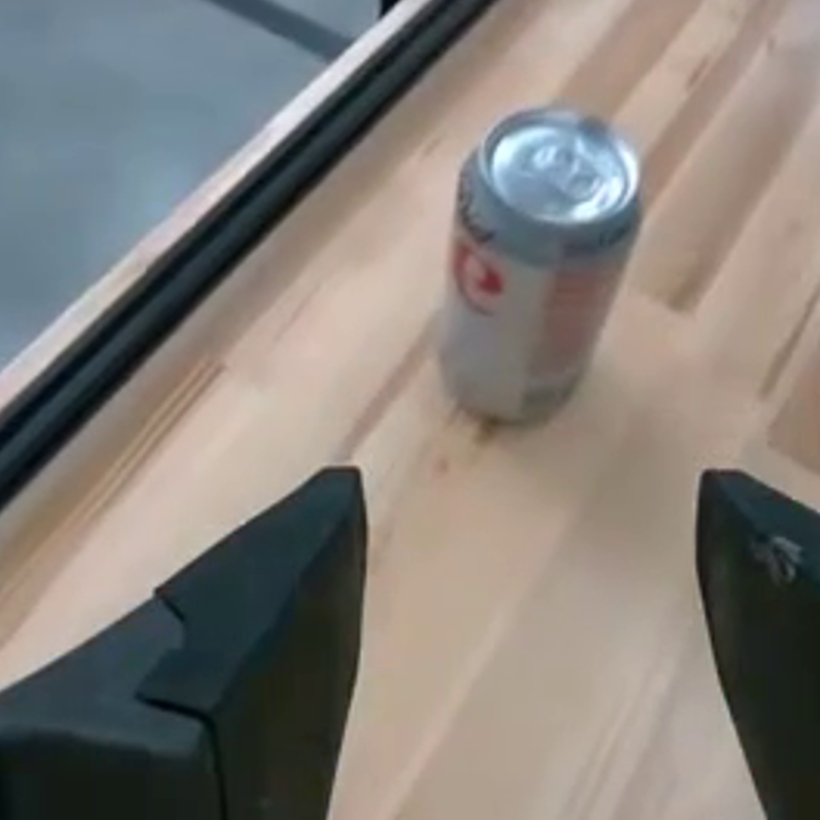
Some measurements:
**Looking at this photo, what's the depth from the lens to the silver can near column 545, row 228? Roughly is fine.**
328 mm

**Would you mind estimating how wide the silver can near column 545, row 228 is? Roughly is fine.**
58 mm

